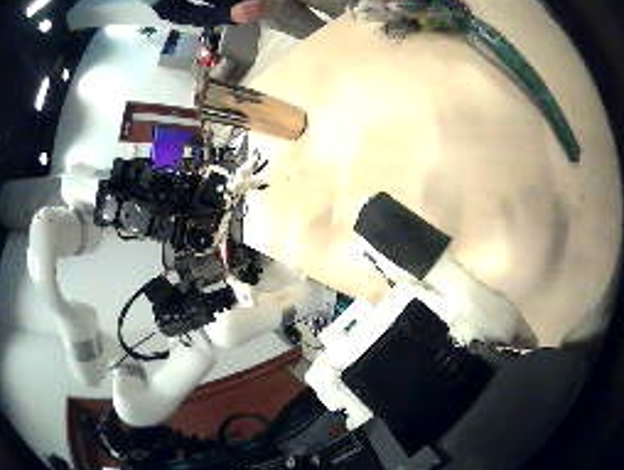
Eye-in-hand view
Give the depth of the vase @ <266, 107> relative to the camera. Answer in cm. Answer: About 37.5 centimeters
the depth at the point at <409, 146>, in cm? Answer: About 30.0 centimeters
When you look at this picture and think about how far things are from the camera, which would you say is nearer, the point at <293, 82> or the point at <251, 266>? Answer: The point at <293, 82>
What's the z-distance of the point at <362, 279> from the camera, in cm? Answer: About 39.4 centimeters
what is the distance from camera to the point at <293, 173> minus the distance to the point at <323, 193>
Answer in cm. Answer: About 7.2 centimeters
Roughly how far is the point at <293, 173> from the vase @ <266, 107> in the actual scene, in cm? Answer: About 20.3 centimeters
